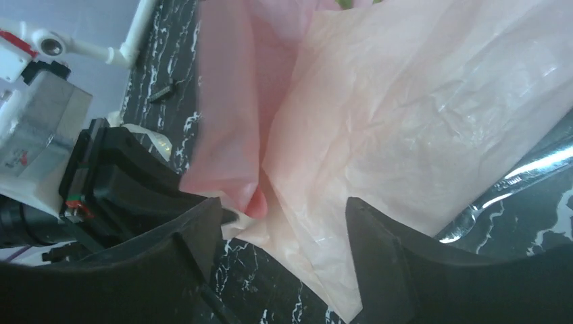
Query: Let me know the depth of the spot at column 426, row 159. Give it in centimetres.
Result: around 21.6 cm
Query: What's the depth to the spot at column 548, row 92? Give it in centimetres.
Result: around 18.6 cm
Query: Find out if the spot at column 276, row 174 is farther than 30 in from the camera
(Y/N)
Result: N
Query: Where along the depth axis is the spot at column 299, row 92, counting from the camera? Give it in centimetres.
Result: around 30.6 cm
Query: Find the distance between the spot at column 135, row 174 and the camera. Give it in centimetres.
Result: around 20.4 cm
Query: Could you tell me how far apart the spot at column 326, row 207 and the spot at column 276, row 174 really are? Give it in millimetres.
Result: around 71 mm
